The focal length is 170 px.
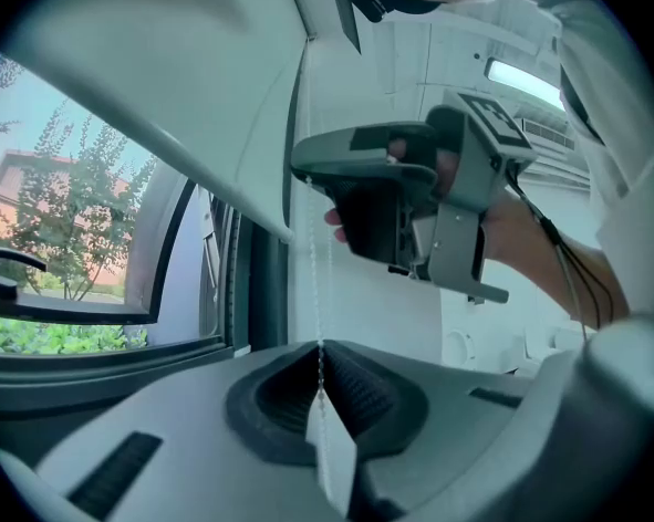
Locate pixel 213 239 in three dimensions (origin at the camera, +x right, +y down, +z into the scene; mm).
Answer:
(-185, -35, 237)

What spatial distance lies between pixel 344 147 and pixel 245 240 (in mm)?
178

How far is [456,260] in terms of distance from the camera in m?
0.09

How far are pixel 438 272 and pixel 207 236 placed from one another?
1.006ft

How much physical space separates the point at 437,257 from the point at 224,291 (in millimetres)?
225

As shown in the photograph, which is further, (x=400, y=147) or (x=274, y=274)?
(x=274, y=274)

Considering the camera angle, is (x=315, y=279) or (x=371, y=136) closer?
(x=371, y=136)

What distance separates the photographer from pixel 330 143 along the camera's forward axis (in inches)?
4.11

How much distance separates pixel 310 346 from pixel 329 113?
45.9 cm

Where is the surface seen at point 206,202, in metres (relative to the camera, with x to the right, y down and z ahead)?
(-0.221, -0.108, 0.255)

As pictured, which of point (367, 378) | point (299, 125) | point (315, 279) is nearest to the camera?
point (367, 378)

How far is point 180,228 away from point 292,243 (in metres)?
0.27

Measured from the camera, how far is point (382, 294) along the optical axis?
0.23 m

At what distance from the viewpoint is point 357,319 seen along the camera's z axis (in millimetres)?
229

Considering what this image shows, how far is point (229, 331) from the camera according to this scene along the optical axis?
7.09 inches

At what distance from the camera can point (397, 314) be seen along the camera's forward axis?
0.22 meters

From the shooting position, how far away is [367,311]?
0.23 m

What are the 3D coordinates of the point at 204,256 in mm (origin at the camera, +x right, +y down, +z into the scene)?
(-220, -9, 256)

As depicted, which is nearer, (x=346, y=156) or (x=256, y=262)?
(x=346, y=156)

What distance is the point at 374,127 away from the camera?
9.2cm

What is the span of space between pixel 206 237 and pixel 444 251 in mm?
311

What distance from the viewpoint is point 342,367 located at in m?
0.08

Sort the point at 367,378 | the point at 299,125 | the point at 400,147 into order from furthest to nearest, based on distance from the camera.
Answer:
the point at 299,125 → the point at 400,147 → the point at 367,378
